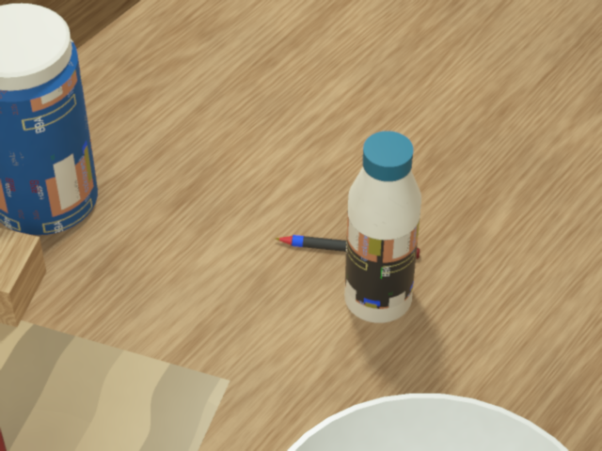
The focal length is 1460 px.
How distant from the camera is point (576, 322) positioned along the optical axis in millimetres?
962

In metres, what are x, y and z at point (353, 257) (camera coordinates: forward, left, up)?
(0.926, -0.033, -0.021)

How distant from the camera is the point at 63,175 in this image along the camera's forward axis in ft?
3.177

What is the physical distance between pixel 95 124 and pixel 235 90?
0.109 m

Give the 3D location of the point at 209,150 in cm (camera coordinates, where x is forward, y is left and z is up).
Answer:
(106.4, 6.7, 5.5)

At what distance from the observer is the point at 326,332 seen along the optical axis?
95.6 centimetres

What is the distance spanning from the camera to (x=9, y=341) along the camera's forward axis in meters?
0.950

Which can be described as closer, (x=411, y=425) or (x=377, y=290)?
(x=411, y=425)

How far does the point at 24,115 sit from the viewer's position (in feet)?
3.006

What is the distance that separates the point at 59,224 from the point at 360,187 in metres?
0.232

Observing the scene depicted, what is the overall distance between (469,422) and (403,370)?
10.3cm

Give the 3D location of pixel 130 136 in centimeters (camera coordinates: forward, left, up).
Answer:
(107.4, 12.6, 6.5)

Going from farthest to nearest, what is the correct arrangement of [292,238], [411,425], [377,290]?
[292,238], [377,290], [411,425]

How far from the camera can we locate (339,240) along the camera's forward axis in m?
0.999

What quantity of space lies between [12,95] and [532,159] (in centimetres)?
38.1

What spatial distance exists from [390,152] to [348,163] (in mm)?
190

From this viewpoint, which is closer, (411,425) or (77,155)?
(411,425)

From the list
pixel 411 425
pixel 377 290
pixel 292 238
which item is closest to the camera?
pixel 411 425

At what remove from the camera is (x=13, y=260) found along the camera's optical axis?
94.8 cm

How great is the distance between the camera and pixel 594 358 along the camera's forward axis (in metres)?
0.943

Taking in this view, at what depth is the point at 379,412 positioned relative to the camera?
0.835 metres

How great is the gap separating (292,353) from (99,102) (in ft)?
0.900
